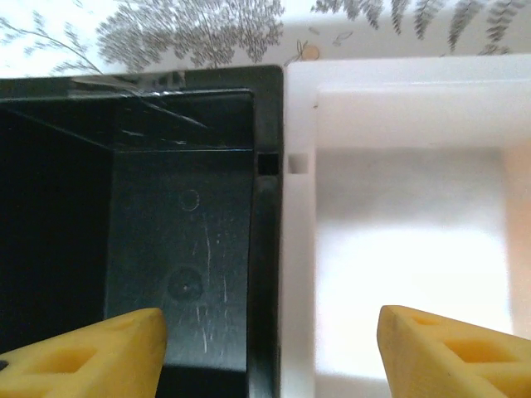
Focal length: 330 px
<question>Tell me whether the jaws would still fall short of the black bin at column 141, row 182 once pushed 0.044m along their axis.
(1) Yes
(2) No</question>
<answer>1</answer>
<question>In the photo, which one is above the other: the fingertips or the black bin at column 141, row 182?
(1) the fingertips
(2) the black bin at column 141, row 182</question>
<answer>2</answer>
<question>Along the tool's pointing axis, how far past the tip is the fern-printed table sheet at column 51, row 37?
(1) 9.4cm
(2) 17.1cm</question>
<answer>2</answer>
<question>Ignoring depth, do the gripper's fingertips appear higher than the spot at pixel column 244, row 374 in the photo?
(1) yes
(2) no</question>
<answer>1</answer>
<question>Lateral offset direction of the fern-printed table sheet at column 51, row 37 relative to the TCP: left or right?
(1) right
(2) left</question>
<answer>2</answer>
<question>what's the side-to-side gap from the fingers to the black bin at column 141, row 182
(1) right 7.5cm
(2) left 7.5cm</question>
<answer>2</answer>
